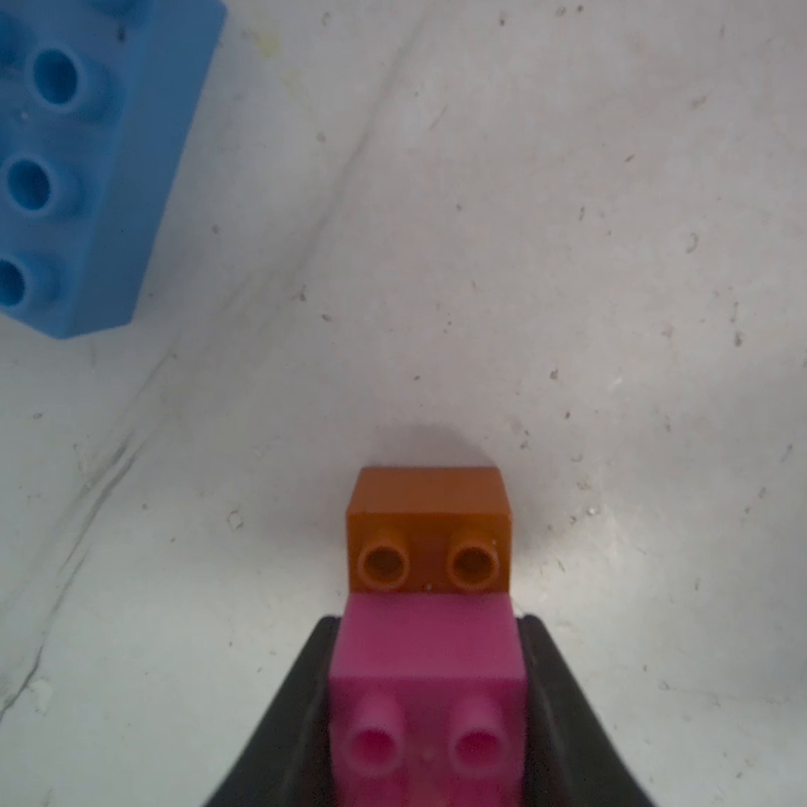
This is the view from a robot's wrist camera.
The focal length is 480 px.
Q1. If the items were numbered upward starting from the bottom of the picture, which of the orange-brown brick near (x=429, y=536) or the pink brick near (x=427, y=665) gets the larger number?
A1. the orange-brown brick

Q2. If this shot were displayed unmirrored, unlike a selfie preview, is the pink brick near (x=427, y=665) on the left or right of the light-blue brick near (x=48, y=143)?
A2. right

Q3. If this photo were rotated 180 degrees, which would then sit nearer the bottom edge, the orange-brown brick near (x=429, y=536) or the pink brick near (x=427, y=665)?
A3. the orange-brown brick

Q4. To shift a zoomed-in viewing window from the light-blue brick near (x=48, y=143) over to the orange-brown brick near (x=429, y=536), would the window move right or left?
A4. right

